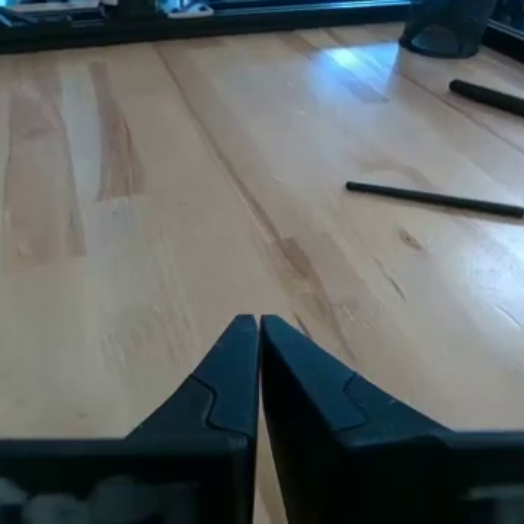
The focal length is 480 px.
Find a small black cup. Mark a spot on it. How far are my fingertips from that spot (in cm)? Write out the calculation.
Where the fingertips would meet: pixel (267, 337), depth ≈ 10.9 cm
Small black cup: pixel (446, 24), depth ≈ 46.9 cm
Forward = object depth − fingertip depth = 46.9 − 10.9 = 36.0 cm
Right of the fingertips ≈ 21.4 cm
Down from the fingertips ≈ -25.0 cm
Straight-line distance = √(forward² + right² + down²) = √(36.0² + 21.4² + (-25.0)²) = 48.8 cm
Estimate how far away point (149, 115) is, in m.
0.369
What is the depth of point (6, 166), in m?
0.310
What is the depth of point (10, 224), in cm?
26.4
